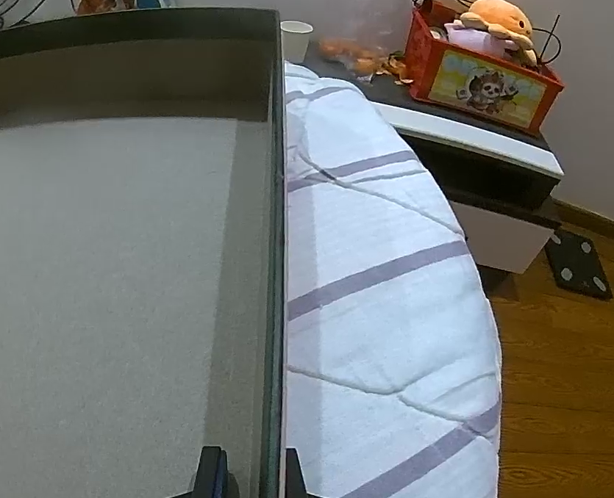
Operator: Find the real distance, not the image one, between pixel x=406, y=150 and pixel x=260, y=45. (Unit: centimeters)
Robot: 9.7 cm
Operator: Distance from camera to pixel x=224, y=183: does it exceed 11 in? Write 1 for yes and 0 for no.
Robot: 0
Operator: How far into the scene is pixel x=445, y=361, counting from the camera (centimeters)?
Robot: 16.5 cm
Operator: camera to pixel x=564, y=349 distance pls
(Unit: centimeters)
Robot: 111.6 cm
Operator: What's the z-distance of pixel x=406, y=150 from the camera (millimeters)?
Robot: 249 mm
